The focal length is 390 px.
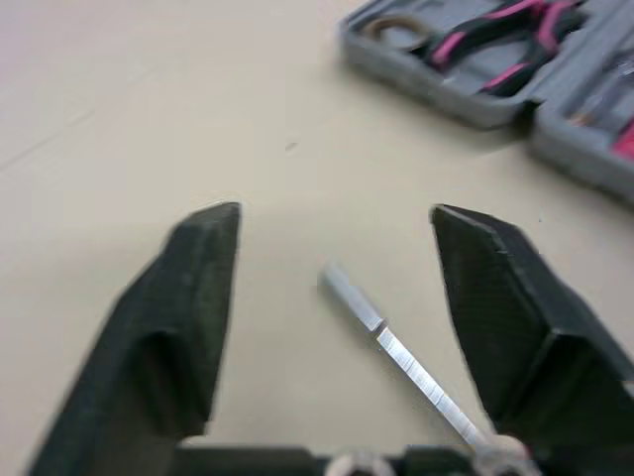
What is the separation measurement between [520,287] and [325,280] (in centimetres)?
10.5

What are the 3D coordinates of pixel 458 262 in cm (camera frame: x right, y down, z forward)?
(3.1, 0.5, 8.5)

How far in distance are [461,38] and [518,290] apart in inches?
8.63

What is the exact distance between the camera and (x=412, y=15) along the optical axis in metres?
0.27

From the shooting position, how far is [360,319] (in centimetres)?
15.0

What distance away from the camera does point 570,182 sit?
18.7cm

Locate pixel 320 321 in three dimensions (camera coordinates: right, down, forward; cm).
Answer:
(0.1, 3.3, 15.1)

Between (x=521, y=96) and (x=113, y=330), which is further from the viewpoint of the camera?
(x=521, y=96)

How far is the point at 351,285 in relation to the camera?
15.9 cm

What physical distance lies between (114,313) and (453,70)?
0.23 m

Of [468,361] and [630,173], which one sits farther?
[630,173]

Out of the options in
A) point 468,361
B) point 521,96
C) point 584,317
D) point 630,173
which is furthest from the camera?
point 521,96

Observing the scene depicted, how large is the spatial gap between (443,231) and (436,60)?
0.17 meters

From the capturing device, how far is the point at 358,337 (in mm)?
147

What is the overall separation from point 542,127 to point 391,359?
0.455 ft

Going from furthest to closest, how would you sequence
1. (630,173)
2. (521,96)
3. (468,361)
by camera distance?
(521,96), (630,173), (468,361)

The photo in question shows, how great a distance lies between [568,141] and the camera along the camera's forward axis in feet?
0.60

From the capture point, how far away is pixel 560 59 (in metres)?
0.22

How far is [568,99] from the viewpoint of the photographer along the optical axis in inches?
7.93

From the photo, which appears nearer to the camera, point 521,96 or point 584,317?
point 584,317

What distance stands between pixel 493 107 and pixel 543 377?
175 mm

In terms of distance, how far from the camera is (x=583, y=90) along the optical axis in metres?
0.21

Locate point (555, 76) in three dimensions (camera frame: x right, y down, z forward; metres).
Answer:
(0.133, -0.090, 0.213)
